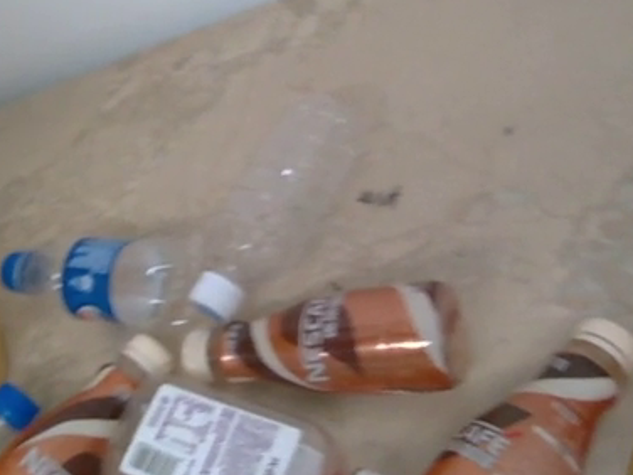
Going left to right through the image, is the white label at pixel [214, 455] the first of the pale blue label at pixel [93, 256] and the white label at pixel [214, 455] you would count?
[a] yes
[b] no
b
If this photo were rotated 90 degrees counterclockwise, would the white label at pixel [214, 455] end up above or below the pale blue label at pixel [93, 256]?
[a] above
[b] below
a
